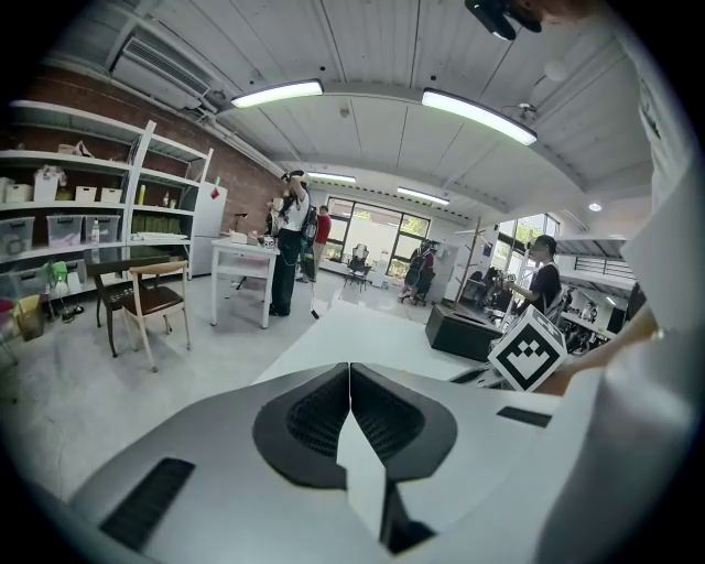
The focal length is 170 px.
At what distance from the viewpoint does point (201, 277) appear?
2226 mm

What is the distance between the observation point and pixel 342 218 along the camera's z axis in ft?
15.788

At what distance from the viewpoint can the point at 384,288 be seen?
504.0 centimetres

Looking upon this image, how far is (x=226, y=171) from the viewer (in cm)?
248.9

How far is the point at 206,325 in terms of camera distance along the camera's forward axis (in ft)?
4.181

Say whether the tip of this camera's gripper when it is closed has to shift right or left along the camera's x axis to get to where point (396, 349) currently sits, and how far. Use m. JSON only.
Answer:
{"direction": "right", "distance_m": 0.103}

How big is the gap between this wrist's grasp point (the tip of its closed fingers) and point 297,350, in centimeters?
22.3

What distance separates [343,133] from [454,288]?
15.922 feet

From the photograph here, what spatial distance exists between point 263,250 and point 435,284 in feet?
15.346

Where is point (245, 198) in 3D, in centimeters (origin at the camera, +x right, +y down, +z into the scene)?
(-243.8, -196.4, 324.0)

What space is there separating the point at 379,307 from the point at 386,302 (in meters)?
0.528

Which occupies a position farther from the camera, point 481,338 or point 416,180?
point 416,180

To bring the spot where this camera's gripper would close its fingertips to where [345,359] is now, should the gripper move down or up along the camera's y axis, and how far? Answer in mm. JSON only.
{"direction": "down", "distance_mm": 95}

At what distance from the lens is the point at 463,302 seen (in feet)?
15.530

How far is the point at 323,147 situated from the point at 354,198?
1.946 meters

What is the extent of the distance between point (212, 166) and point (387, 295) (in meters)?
4.799

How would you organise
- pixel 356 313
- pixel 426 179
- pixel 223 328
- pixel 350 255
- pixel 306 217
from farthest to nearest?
1. pixel 350 255
2. pixel 426 179
3. pixel 306 217
4. pixel 223 328
5. pixel 356 313

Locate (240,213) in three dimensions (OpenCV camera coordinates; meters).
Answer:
(-2.520, -1.617, 3.258)

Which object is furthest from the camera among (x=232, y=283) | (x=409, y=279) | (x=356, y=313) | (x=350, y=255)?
(x=350, y=255)

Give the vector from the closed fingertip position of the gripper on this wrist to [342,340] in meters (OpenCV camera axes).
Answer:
(-0.027, 0.079, 0.258)

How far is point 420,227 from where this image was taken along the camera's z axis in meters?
4.441

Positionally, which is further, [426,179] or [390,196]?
[390,196]

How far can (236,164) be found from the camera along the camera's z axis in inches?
103.84

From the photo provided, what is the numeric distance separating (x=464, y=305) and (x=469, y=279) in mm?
881

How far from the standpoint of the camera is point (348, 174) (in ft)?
12.740

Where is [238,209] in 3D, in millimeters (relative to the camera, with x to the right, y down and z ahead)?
(-2521, -1661, 3162)
